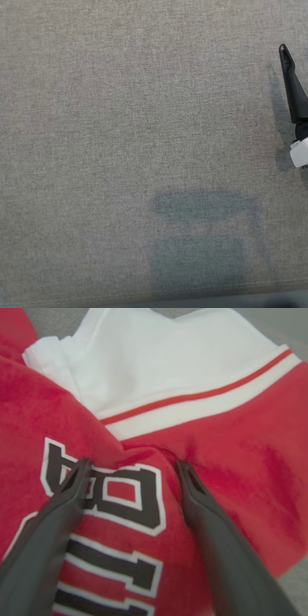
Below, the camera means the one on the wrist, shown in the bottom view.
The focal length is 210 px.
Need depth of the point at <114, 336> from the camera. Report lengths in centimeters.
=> 13.8
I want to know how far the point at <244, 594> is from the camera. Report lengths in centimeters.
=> 5.9
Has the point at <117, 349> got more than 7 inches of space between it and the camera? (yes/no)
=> no
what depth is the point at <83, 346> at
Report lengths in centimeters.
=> 13.3
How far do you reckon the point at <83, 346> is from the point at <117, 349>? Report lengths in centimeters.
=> 2.3
